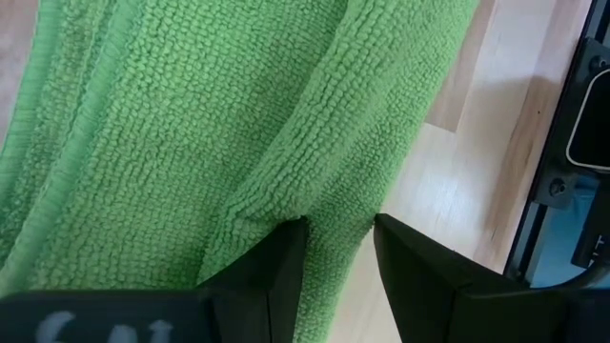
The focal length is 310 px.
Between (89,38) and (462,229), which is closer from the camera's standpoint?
(89,38)

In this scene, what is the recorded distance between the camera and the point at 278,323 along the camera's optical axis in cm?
6.7

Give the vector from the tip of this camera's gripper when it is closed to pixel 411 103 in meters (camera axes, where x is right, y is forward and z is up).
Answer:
(0.027, 0.001, 0.045)

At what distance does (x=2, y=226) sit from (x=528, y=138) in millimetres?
192

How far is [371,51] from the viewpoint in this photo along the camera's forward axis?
9.8 centimetres

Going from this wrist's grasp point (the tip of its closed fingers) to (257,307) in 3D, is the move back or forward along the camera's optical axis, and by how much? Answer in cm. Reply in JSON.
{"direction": "back", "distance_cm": 5.9}

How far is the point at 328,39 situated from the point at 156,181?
6.9 centimetres

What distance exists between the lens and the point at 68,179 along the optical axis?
8.4cm

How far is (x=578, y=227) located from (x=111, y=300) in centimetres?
18.6

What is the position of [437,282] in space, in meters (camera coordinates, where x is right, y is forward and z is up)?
(0.027, 0.063, -0.022)

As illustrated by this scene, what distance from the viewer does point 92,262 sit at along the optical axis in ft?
0.289

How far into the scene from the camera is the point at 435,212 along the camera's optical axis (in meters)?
0.129

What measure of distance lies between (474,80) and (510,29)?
26 millimetres

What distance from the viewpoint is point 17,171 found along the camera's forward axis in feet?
0.267

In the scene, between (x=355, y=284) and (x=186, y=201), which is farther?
(x=355, y=284)

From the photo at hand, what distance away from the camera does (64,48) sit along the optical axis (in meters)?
0.078

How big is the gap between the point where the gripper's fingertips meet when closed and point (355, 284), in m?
0.029

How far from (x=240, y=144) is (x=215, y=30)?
3.3 centimetres

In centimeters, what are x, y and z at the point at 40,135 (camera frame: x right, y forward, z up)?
(-7.1, 8.1, 1.0)

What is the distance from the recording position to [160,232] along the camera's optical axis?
0.303ft

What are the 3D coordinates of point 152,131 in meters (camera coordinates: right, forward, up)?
(-0.043, 0.085, 0.012)

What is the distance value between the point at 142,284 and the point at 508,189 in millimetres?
151

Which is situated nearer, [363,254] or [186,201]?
[186,201]

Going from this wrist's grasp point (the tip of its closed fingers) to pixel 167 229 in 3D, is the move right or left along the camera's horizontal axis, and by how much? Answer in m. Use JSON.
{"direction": "left", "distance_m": 0.053}

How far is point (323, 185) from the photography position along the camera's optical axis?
104 mm
